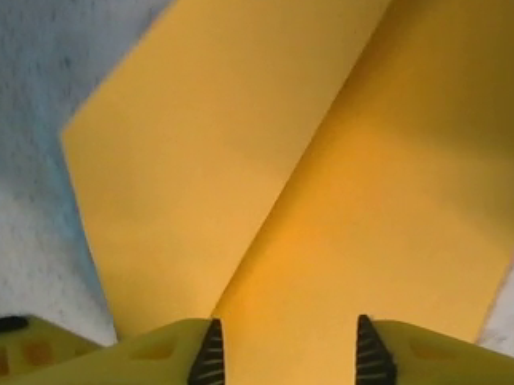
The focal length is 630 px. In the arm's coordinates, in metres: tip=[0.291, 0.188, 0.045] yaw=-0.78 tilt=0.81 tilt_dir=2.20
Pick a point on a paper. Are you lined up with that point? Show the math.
Paper: pixel (404, 206)
Where the gripper would land if lowered vertically: (434, 251)
Gap right in the image ≈ -0.007 m
Gap up in the image ≈ 0.007 m
Image right, in the arm's axes = (cos(yaw), sin(yaw)) = (cos(-0.78), sin(-0.78)) = (0.711, -0.703)
Image up, in the arm's axes = (-sin(yaw), cos(yaw)) = (0.703, 0.711)
Move = gap right × image right + gap up × image up = -0.007 × (0.711, -0.703) + 0.007 × (0.703, 0.711) = (0.000, 0.010) m
Target = tip + move = (0.291, 0.188) + (0.000, 0.010) = (0.291, 0.198) m
Length of the move = √(0.000² + 0.010²) = 0.010 m
Lined up (within 0.02 m)? 0.010 < 0.02, so yes
